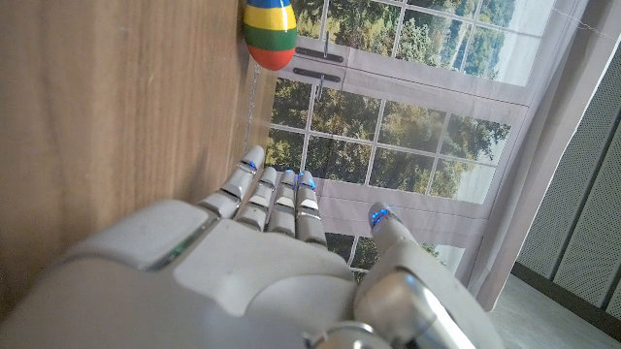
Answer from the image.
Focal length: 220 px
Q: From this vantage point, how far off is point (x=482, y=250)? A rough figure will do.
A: 29in.
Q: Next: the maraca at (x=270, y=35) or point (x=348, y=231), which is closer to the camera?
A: The maraca at (x=270, y=35).
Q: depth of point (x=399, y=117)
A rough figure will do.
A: 24in.
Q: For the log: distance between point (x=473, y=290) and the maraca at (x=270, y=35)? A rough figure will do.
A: 38in.
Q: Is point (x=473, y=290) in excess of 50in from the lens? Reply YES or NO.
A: NO.
